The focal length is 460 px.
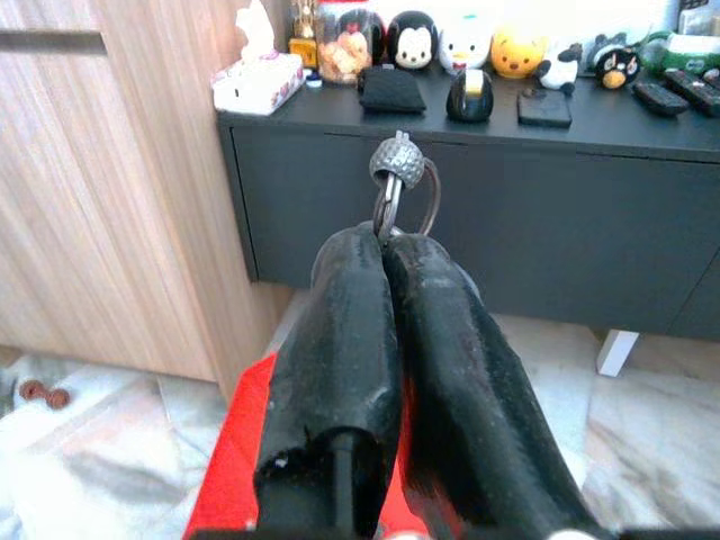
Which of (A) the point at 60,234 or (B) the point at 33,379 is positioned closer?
(A) the point at 60,234

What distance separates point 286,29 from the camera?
0.95 metres

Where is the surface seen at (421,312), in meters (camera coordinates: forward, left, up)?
(0.064, -0.009, -0.007)

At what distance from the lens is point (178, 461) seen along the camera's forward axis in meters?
0.85

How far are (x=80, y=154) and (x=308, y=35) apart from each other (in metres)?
0.51

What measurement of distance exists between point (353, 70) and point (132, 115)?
0.42 metres

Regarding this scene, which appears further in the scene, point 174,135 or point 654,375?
point 654,375

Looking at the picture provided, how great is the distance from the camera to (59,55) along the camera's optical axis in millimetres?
527

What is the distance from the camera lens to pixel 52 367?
1.04 m

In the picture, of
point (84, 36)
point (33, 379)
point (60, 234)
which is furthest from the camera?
point (33, 379)

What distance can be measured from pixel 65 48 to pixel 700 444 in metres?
1.22

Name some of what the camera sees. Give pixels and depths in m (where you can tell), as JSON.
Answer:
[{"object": "silver textured bead", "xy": [397, 160], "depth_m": 0.097}, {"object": "metal key ring", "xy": [404, 206]}]

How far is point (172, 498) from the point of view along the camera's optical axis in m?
0.80

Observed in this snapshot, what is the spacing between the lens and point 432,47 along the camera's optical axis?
2.912 ft

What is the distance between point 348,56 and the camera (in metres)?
0.83

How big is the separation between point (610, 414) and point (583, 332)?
0.24 m

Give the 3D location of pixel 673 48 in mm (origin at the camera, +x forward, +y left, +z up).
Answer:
(840, -589, 404)

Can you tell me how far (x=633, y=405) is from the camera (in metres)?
0.95
